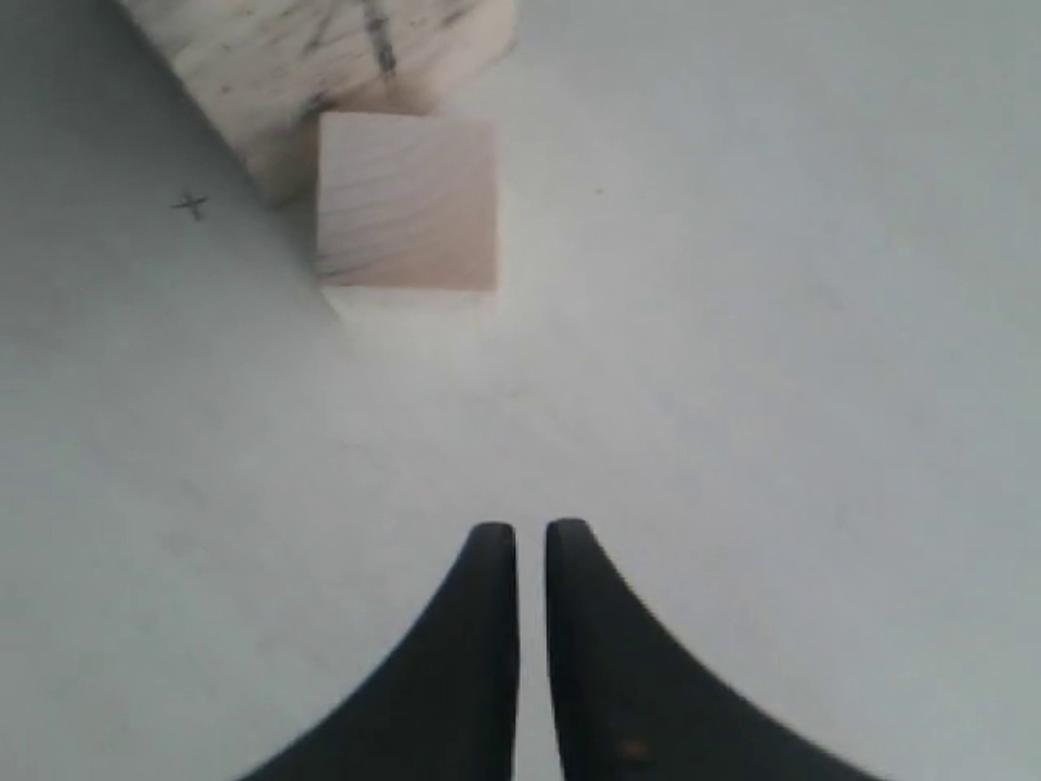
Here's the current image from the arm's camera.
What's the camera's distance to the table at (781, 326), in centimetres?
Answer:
21.5
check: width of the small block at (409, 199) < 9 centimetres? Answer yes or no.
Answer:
Yes.
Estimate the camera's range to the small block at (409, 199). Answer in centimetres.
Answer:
17.2
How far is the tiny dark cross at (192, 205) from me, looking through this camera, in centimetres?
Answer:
20.8
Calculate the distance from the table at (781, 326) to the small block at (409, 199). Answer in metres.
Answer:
0.106
